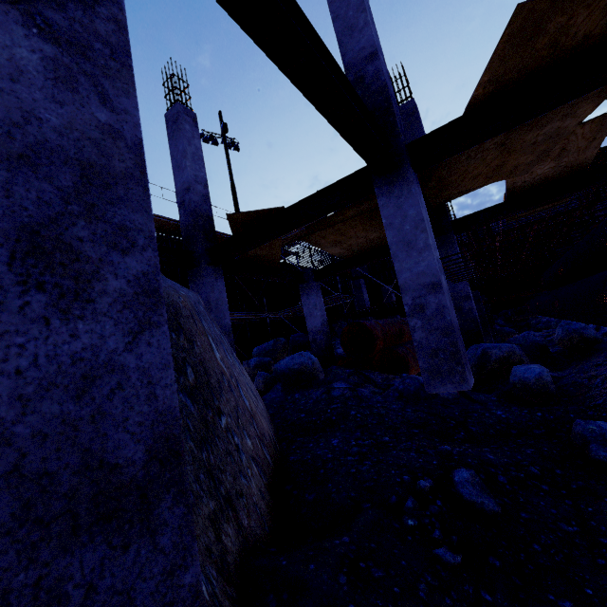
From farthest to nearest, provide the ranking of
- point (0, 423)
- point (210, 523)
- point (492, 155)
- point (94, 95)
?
point (492, 155)
point (210, 523)
point (94, 95)
point (0, 423)

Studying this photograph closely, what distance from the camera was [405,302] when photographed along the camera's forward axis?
15.4 feet

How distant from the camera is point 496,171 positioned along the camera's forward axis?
6.44 meters

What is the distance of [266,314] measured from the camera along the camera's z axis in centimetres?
1555

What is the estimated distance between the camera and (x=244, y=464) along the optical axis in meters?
3.01

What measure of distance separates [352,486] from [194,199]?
717 cm

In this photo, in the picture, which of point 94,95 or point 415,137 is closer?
point 94,95

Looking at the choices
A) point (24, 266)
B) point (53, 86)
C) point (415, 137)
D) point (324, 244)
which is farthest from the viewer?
point (415, 137)

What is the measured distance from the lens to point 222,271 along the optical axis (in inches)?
308

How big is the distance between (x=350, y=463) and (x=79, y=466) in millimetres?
3569

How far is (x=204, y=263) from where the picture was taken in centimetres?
740

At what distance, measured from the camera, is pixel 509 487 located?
3.08 m

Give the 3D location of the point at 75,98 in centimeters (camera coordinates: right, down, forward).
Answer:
(-48, -43, 64)

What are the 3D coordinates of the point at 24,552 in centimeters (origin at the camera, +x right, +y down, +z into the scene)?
(-39, 34, 42)

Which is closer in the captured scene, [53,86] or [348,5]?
[53,86]

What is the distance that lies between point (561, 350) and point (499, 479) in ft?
20.8

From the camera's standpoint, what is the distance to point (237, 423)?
3330 mm

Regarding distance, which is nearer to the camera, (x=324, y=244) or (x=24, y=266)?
(x=24, y=266)

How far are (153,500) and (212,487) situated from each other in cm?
221

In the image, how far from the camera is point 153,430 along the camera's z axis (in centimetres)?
60

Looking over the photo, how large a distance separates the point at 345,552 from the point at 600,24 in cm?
588

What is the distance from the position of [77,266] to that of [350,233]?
326 inches

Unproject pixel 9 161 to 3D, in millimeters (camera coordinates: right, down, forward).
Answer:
(-500, -241, 517)
